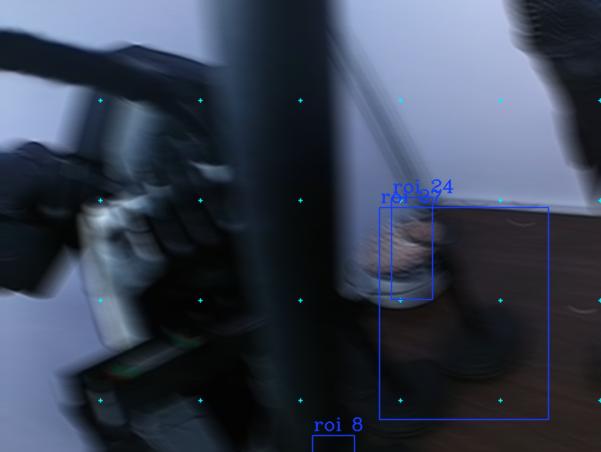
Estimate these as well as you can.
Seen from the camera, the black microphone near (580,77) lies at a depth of 0.194m.
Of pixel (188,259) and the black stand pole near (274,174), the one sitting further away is pixel (188,259).
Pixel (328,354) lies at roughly 0.057m from the camera.
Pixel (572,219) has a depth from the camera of 0.611m.
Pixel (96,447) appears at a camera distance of 0.138m.
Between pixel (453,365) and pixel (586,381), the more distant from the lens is pixel (453,365).
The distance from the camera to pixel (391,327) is 0.650m.
